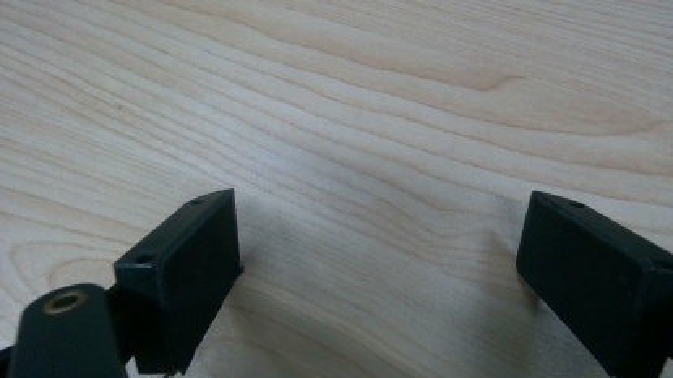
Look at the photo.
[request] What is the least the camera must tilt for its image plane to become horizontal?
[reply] 29 degrees
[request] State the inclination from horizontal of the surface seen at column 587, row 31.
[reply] 0 degrees
